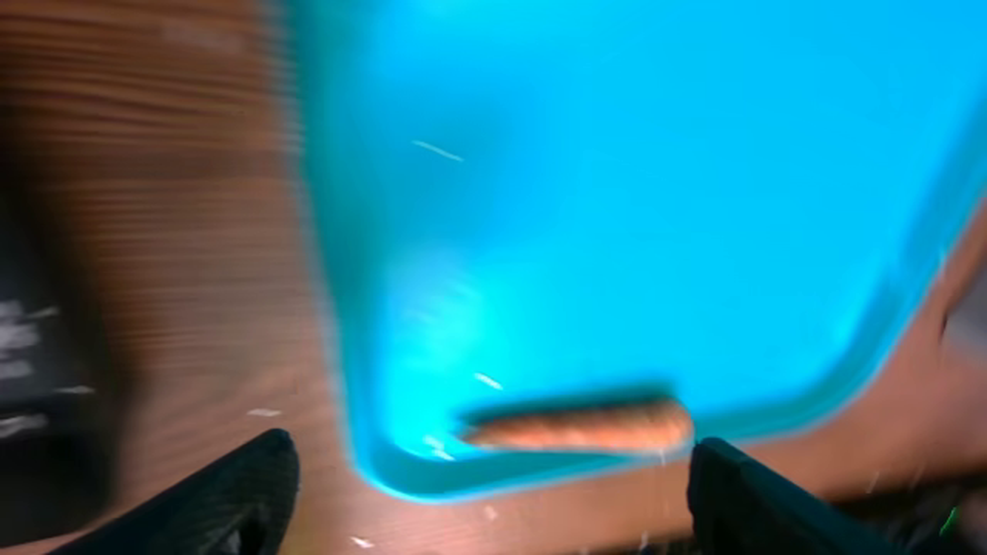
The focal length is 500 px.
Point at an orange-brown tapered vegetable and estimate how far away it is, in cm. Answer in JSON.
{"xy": [645, 426], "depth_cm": 24.6}
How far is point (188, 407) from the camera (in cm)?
20.5
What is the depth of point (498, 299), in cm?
21.2
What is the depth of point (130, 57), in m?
0.14
